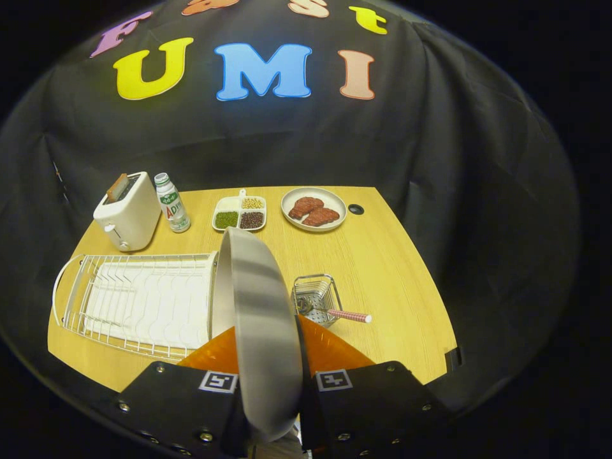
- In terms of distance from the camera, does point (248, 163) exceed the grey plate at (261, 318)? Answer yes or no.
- yes
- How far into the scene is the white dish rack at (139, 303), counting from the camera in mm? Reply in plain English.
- Relative to the camera, the white dish rack at (139, 303) sits at a depth of 333 mm.
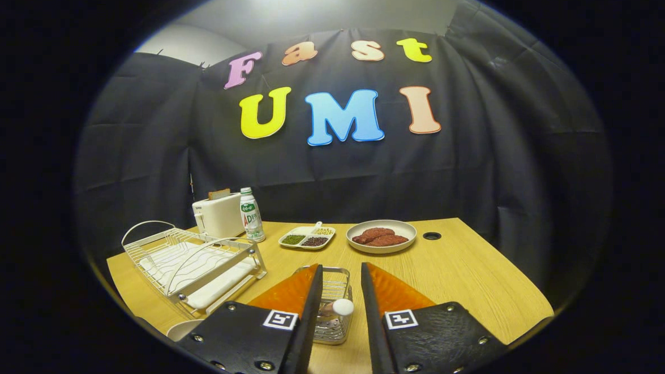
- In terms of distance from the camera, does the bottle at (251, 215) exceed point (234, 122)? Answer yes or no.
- no
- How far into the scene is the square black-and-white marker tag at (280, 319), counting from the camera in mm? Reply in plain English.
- Relative to the camera, the square black-and-white marker tag at (280, 319) sits at a depth of 59 mm.
